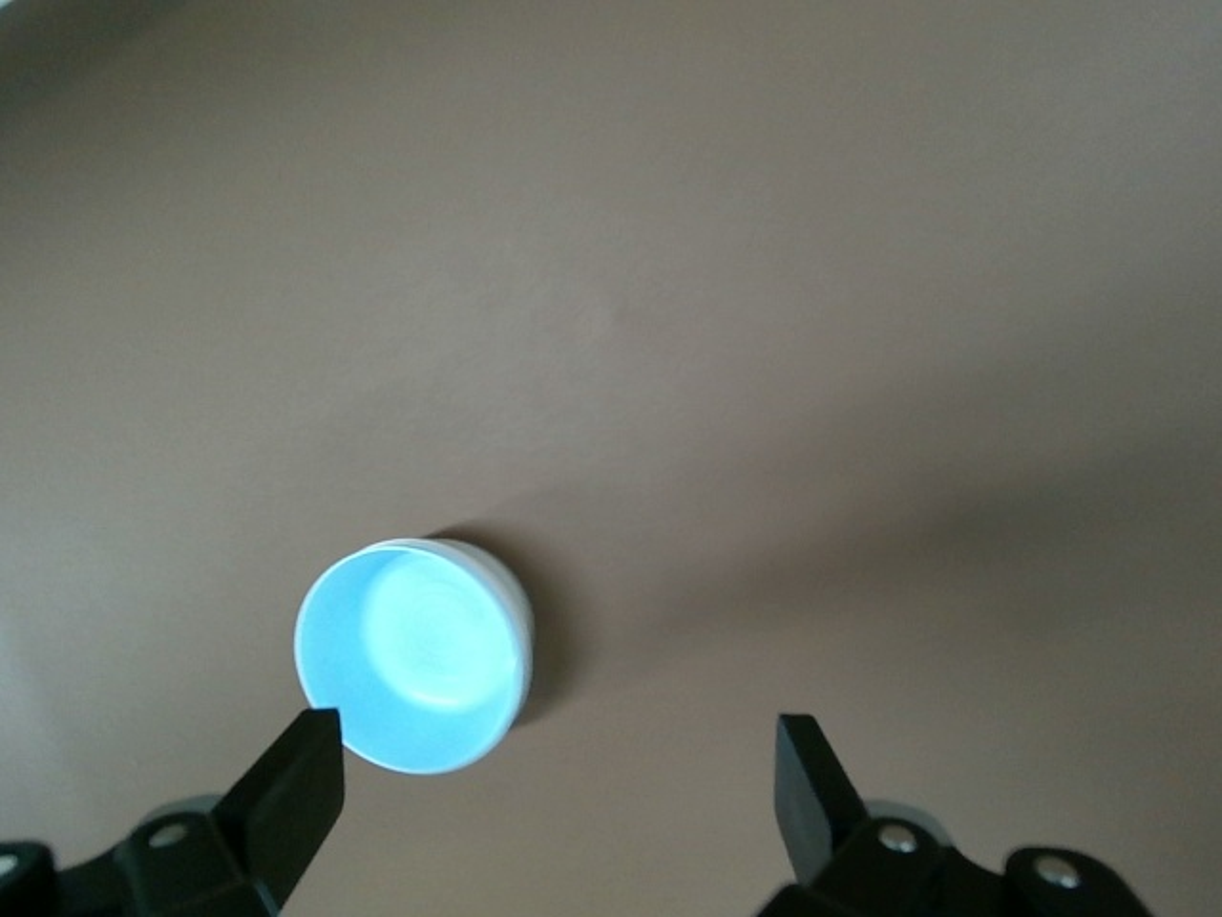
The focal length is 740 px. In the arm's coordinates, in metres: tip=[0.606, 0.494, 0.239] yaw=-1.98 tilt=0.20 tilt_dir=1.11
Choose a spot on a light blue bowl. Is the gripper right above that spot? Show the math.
Light blue bowl: pixel (413, 629)
Spot straight below the gripper: (679, 526)
Offset right in the picture ≈ -0.148 m
Offset up in the picture ≈ -0.059 m
Picture right, in the arm's axes = (cos(yaw), sin(yaw)) = (cos(-1.98), sin(-1.98)) = (-0.398, -0.917)
Picture up, in the arm's axes = (-sin(yaw), cos(yaw)) = (0.917, -0.398)
Move = offset right × picture right + offset up × picture up = -0.148 × (-0.398, -0.917) + (-0.059) × (0.917, -0.398) = (0.005, 0.159) m
Target = tip + move = (0.606, 0.494) + (0.005, 0.159) = (0.611, 0.653) m
Length of the move = √(0.005² + 0.159²) = 0.159 m
Lined up (within 0.02 m)? 0.159 ≥ 0.02, so no
